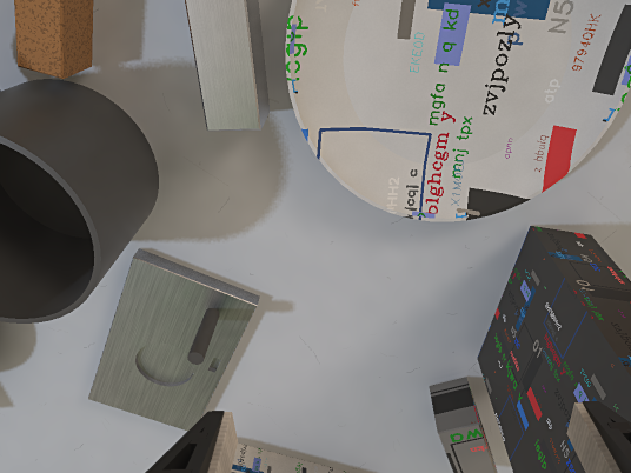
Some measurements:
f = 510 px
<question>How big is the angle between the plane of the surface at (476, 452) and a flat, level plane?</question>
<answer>~0°</answer>
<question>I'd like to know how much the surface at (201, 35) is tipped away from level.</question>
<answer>~0°</answer>
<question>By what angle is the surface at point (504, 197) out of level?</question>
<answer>~35°</answer>
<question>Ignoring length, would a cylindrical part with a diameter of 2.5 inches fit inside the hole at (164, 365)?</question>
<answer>Nope</answer>
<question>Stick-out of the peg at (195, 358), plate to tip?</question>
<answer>~1.6 inches</answer>
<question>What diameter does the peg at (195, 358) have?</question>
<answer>~0.4 inches</answer>
